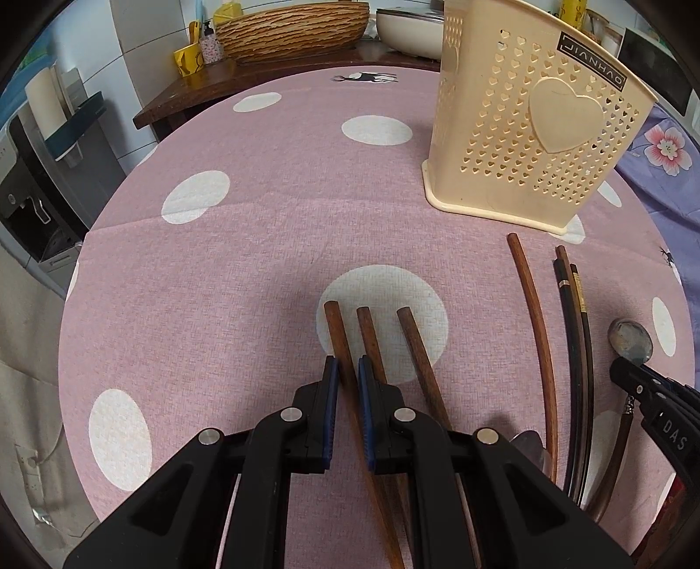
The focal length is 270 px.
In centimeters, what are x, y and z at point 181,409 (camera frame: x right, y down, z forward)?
(-9.2, 6.3, 11.7)

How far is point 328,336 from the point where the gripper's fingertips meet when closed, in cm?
1.8

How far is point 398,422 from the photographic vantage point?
0.075 meters

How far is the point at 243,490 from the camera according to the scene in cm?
4.6

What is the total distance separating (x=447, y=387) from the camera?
4.86 inches

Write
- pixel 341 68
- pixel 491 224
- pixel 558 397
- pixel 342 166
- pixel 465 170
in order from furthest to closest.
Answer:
pixel 341 68 → pixel 342 166 → pixel 491 224 → pixel 465 170 → pixel 558 397

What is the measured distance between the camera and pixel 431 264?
15.7cm

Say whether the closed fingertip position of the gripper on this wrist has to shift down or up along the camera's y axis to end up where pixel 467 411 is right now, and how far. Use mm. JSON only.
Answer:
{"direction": "down", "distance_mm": 24}

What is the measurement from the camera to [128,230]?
0.180 metres

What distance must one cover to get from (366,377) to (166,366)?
0.387ft

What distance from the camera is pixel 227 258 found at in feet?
0.528

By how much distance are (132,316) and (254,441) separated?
14.9 cm

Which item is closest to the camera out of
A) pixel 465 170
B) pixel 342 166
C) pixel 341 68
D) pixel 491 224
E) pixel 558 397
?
pixel 558 397

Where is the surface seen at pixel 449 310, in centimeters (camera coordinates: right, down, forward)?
(5.5, 0.9, 14.3)

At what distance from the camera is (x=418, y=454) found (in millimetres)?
61

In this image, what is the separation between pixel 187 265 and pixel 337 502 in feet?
0.556

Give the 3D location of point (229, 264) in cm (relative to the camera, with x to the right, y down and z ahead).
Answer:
(-7.6, -1.9, 15.9)

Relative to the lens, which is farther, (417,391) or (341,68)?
(341,68)

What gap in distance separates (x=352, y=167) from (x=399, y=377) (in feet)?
0.532

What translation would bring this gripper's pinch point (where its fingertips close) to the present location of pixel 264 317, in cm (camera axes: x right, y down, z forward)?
(-4.6, -2.2, 1.1)

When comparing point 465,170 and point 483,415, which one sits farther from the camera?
point 465,170

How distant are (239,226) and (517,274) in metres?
0.193

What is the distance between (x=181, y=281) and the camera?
15.3 cm

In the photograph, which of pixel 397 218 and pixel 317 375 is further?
pixel 397 218

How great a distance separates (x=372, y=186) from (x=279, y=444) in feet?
0.585

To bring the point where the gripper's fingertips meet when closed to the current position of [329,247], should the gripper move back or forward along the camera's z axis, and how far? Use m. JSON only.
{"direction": "forward", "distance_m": 0.032}

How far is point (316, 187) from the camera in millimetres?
189
